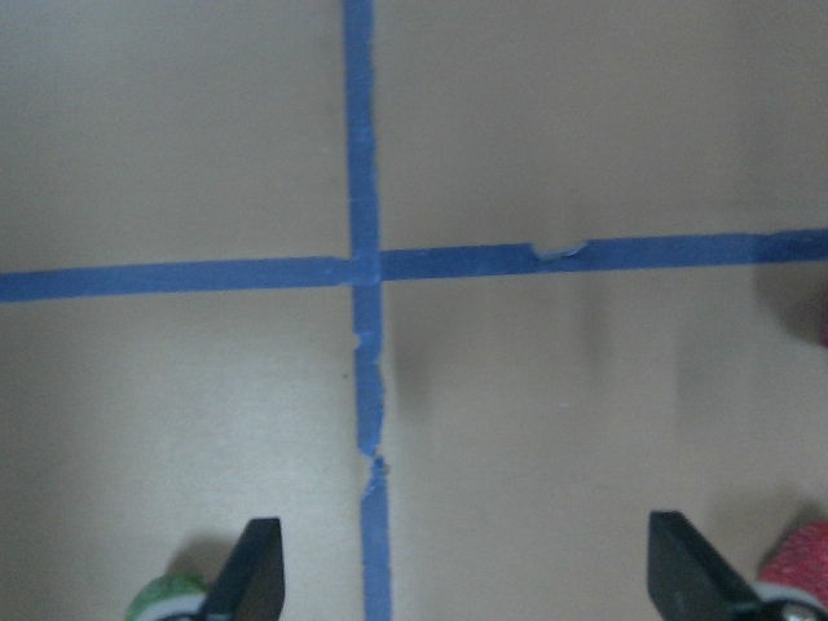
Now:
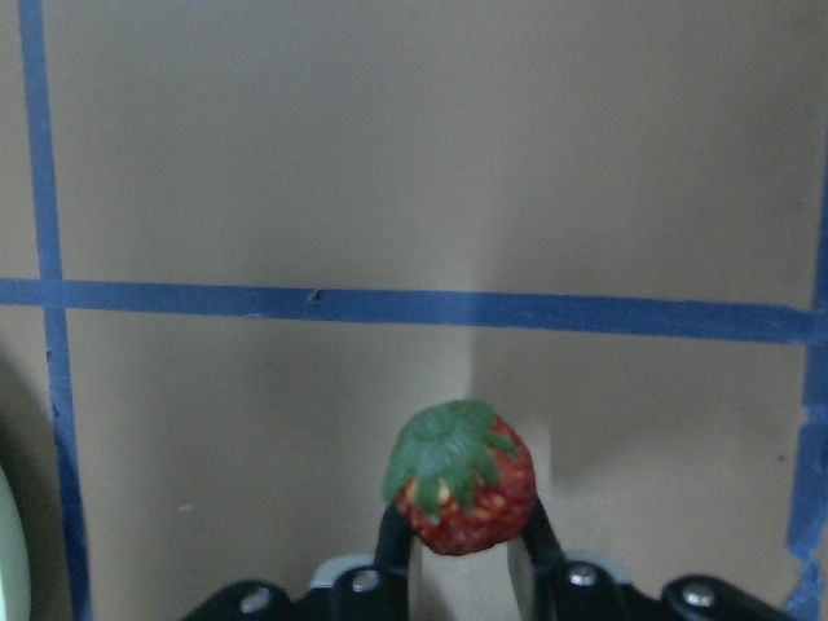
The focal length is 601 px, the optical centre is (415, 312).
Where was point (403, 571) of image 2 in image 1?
on the gripper
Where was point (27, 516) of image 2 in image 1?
out of view
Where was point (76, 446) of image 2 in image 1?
out of view
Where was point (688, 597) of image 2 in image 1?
on the gripper
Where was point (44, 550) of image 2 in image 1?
out of view
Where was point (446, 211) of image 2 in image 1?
out of view
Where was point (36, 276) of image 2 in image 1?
out of view
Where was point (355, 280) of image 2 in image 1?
out of view
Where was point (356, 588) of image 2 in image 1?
on the gripper
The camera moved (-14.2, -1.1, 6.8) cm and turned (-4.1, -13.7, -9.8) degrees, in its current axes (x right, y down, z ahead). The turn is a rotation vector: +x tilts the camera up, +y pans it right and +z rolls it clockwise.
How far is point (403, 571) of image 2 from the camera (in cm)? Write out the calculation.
Match in image 1: it moves with the camera, so can't triangulate
Estimated depth ≈ 11.9 cm
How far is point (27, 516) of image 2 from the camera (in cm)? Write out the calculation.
Match in image 1: out of view, so can't triangulate
Estimated depth ≈ 22.4 cm
